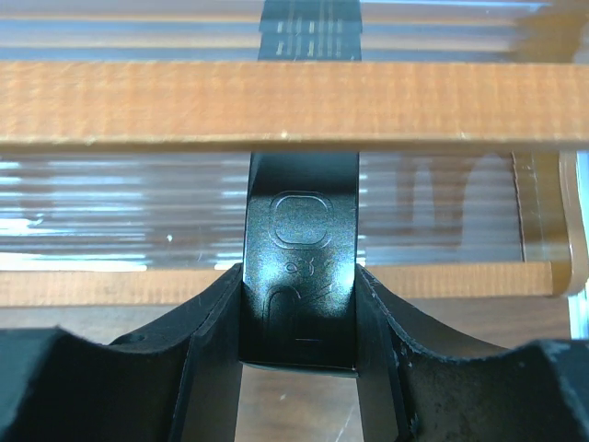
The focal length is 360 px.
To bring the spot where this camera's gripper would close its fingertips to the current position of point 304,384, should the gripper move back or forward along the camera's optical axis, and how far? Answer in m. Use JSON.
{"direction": "forward", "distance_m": 0.073}

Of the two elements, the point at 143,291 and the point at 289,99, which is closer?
the point at 289,99

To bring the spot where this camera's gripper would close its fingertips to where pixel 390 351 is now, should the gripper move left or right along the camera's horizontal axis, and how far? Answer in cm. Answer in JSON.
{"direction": "right", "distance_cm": 2.1}

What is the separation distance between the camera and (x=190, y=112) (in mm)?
81

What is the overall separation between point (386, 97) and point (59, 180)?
0.761 feet

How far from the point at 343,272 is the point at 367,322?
0.075 feet

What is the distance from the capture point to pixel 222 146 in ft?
0.28

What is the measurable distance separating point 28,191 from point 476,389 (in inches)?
10.87

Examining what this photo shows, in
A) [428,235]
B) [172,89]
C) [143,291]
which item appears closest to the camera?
[172,89]

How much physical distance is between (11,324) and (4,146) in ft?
0.64

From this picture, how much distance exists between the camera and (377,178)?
0.24 metres

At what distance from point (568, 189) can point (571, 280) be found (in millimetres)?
52

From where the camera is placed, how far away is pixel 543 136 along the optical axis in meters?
0.09

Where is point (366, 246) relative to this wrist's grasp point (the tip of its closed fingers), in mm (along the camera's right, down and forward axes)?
(44, -5, 86)

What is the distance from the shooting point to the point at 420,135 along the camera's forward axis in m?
0.08

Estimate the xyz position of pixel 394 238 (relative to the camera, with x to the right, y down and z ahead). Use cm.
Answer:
(6.0, 0.8, 23.7)

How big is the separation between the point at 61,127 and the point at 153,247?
0.16 m

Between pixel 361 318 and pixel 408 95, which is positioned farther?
pixel 361 318

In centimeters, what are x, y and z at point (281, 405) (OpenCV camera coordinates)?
(-1.3, 10.9, 22.0)

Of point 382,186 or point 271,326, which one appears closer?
point 271,326

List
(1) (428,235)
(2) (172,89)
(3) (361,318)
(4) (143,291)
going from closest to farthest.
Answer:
(2) (172,89)
(3) (361,318)
(4) (143,291)
(1) (428,235)

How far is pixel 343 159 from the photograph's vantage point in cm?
13.0

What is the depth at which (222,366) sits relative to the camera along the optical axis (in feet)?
0.32

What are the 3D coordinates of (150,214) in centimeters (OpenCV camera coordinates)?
(-9.8, -0.8, 23.3)

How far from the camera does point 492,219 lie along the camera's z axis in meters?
0.24

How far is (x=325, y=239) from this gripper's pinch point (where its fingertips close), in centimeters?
2.9

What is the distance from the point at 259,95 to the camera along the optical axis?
8.3cm
